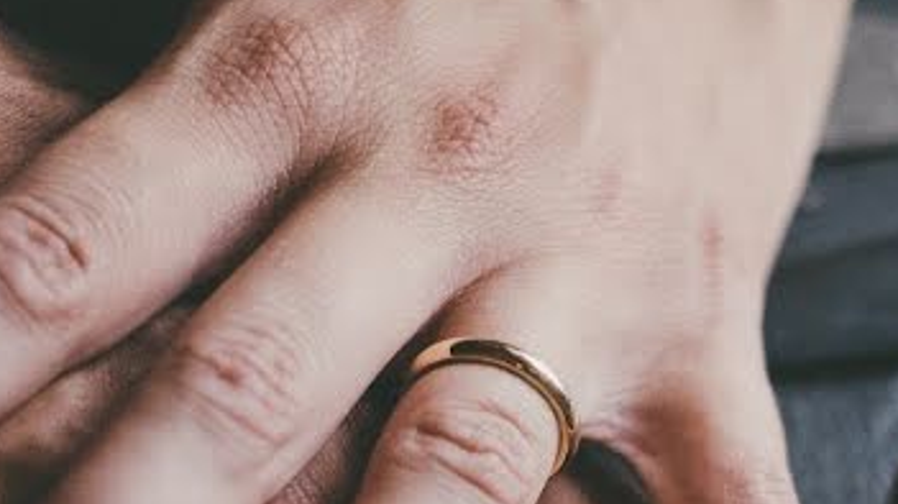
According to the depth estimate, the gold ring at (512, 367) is 0.34 meters from the camera.
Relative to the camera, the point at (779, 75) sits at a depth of 0.39 meters.
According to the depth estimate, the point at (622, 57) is 0.38 meters from the camera.
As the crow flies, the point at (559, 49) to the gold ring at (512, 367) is 0.05 meters.
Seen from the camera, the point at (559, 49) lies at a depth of 0.37 meters.
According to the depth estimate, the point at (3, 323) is 0.32 meters from the camera.
